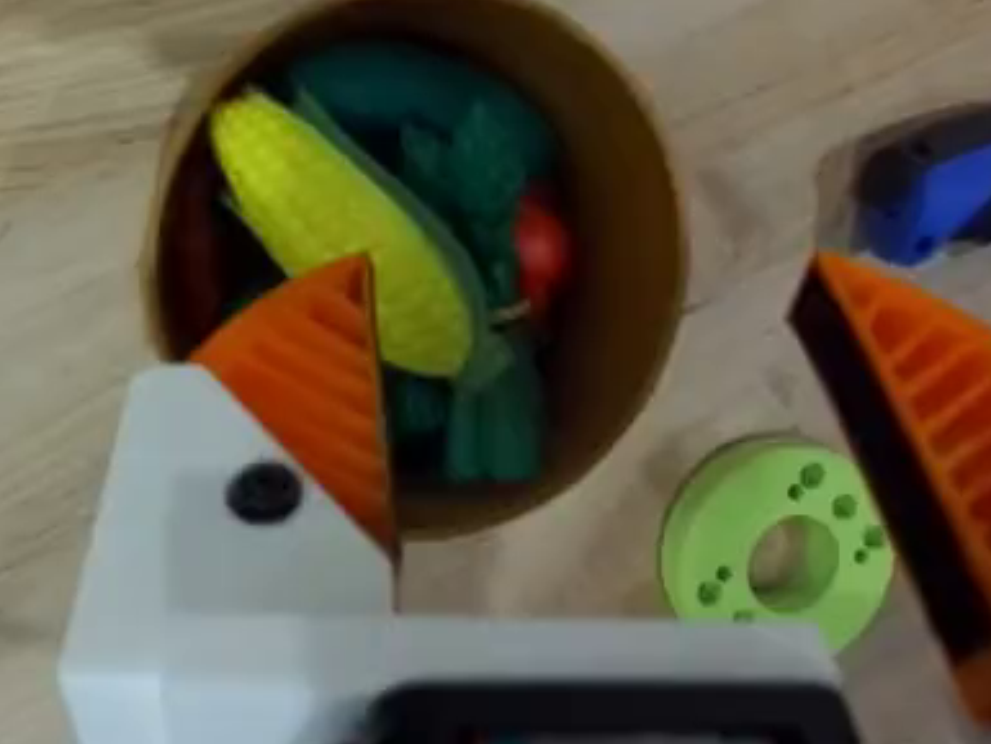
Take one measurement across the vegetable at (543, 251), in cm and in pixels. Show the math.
Actual size ~ 4.2 cm
Edge pixels: (539, 188), (547, 312)
Size in pixels = sqrt((547 - 539)**2 + (312 - 188)**2) = 124 px
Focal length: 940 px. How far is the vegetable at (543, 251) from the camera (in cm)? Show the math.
Depth = focal length * actual size / size in pixels = 940 * 4.2 / 124 = 31.8 cm
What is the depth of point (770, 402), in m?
0.36
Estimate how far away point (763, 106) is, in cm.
34.3
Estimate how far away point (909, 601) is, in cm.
38.1
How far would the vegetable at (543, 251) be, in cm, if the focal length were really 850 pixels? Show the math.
Depth = focal length * actual size / size in pixels = 850 * 4.2 / 124 = 28.8 cm
